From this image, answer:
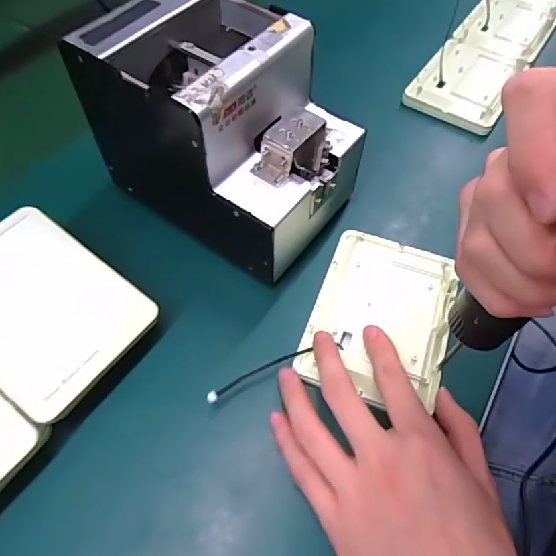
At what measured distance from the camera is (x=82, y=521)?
0.28 meters

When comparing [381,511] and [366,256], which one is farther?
[366,256]

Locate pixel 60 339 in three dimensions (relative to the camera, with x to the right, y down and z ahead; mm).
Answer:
(-143, 40, 304)

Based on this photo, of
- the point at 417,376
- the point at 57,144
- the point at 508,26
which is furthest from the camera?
the point at 508,26

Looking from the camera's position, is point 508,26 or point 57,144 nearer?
point 57,144

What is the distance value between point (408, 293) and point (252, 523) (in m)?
0.19

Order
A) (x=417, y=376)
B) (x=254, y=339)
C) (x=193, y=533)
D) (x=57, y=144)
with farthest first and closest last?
(x=57, y=144)
(x=254, y=339)
(x=417, y=376)
(x=193, y=533)

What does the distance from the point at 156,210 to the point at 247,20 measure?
171 mm

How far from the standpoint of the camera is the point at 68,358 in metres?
0.30

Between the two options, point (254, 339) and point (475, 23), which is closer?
point (254, 339)

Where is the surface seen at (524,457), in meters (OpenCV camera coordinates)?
(0.243, 0.176, 0.453)

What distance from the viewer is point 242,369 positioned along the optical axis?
1.087 feet

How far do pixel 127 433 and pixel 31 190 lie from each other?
30.8 centimetres

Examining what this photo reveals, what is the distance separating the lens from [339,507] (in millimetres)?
262

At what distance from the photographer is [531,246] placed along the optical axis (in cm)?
16.7

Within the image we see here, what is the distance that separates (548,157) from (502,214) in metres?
0.03

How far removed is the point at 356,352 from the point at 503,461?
253mm

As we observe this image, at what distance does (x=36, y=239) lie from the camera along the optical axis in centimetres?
32.9

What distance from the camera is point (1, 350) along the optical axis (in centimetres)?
29.6

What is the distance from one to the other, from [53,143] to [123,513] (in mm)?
370

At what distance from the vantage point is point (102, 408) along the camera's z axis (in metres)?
0.31

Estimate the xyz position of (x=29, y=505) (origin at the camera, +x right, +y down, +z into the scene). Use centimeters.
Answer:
(-14.9, 13.6, 28.3)

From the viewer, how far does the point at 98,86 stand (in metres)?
0.30
